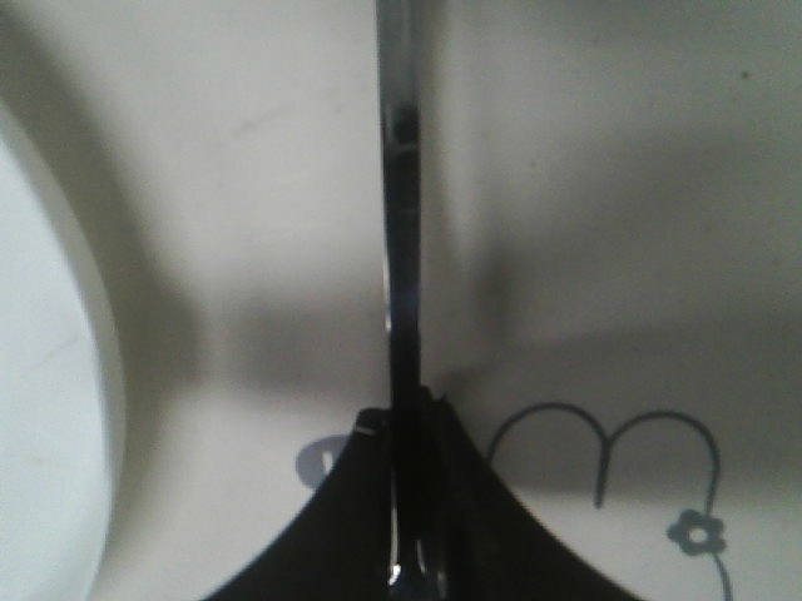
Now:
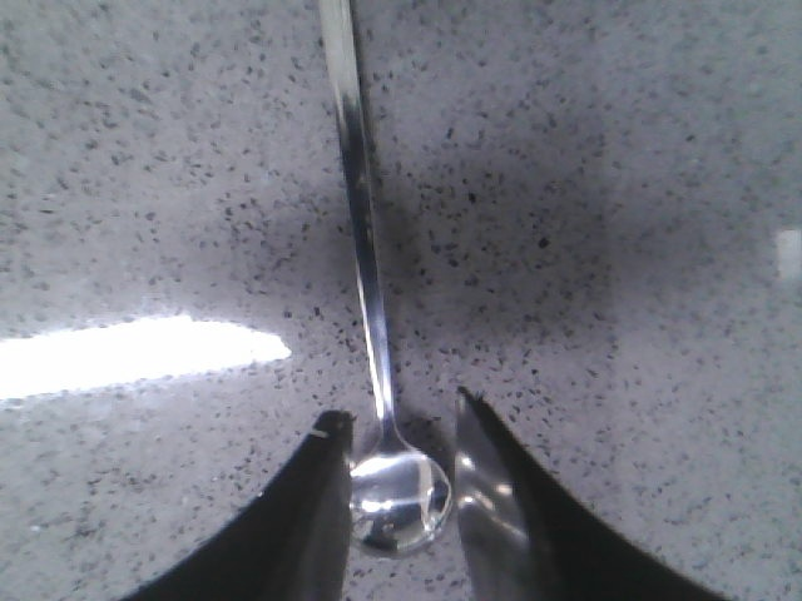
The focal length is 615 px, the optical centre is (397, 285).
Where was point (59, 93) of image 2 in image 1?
out of view
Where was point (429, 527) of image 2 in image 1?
out of view
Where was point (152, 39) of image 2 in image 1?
out of view
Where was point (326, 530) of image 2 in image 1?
on the gripper
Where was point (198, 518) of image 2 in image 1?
out of view
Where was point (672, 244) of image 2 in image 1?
out of view
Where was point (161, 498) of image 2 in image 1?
out of view
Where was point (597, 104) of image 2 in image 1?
out of view
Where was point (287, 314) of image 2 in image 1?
out of view
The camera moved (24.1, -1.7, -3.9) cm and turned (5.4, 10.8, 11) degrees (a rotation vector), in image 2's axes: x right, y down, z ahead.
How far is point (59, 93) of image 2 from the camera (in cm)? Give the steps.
In image 1: out of view, so can't triangulate
Depth ≈ 17.1 cm
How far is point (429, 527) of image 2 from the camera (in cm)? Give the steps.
In image 1: out of view, so can't triangulate
Depth ≈ 20.6 cm
